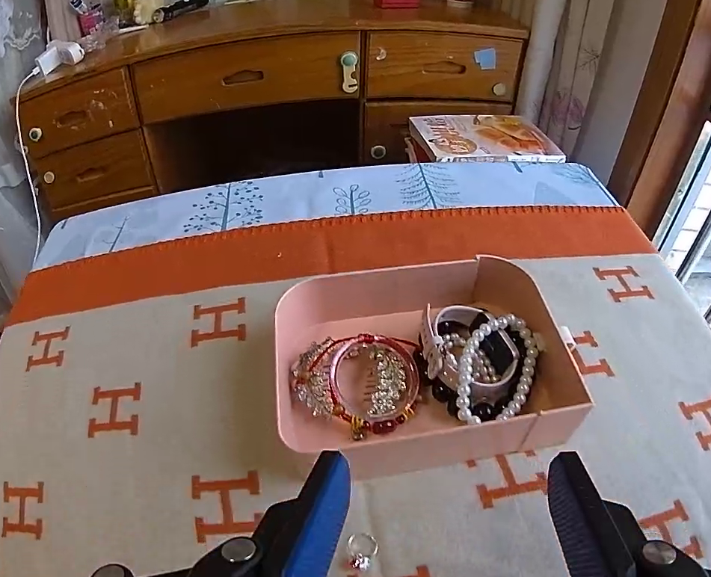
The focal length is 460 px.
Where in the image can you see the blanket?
(146, 363)

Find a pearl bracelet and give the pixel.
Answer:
[506,363]

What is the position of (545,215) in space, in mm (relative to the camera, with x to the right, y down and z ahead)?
(188, -77, 432)

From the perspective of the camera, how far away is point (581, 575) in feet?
0.229

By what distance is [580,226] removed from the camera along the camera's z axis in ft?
1.380

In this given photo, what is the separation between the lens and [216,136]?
1162mm

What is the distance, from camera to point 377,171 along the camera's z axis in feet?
1.645

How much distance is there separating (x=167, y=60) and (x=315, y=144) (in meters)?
0.432

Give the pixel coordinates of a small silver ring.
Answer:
[362, 549]

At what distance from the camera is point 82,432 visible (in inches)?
11.32

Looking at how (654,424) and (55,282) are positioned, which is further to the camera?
(55,282)

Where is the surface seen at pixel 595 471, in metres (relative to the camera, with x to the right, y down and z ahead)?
(0.150, 0.115, 0.245)

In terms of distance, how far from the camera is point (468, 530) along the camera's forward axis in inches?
9.02

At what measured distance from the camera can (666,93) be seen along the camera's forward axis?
625 millimetres

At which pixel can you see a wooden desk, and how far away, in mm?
[267, 63], 859 mm

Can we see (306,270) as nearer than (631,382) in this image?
No

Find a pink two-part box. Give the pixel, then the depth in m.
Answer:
[445, 450], 0.243 m

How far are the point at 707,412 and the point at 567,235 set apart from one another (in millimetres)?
214

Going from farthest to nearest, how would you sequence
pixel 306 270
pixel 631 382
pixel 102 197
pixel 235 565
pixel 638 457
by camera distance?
pixel 102 197
pixel 306 270
pixel 631 382
pixel 638 457
pixel 235 565

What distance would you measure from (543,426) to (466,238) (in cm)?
21.1

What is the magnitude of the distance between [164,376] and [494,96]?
2.932 feet

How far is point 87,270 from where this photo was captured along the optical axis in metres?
0.412
